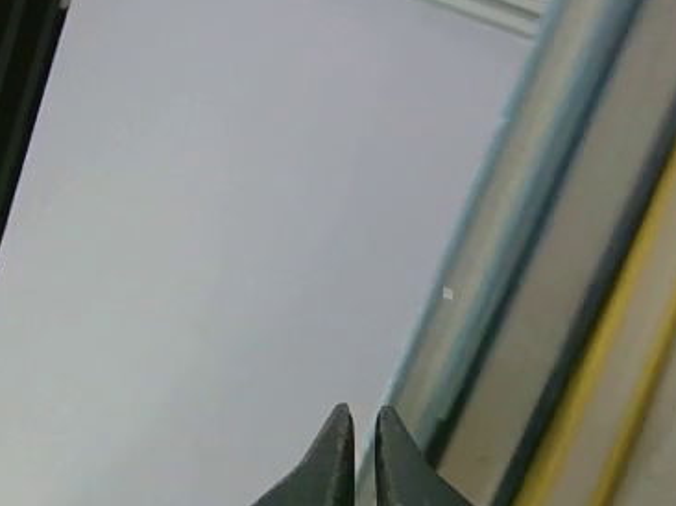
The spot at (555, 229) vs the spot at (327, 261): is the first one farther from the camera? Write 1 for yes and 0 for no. 0
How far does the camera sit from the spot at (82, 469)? About 0.816 metres
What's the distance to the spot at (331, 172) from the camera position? About 0.727 metres
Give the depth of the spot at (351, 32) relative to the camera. About 0.715 metres
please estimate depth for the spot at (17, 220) About 0.812 metres
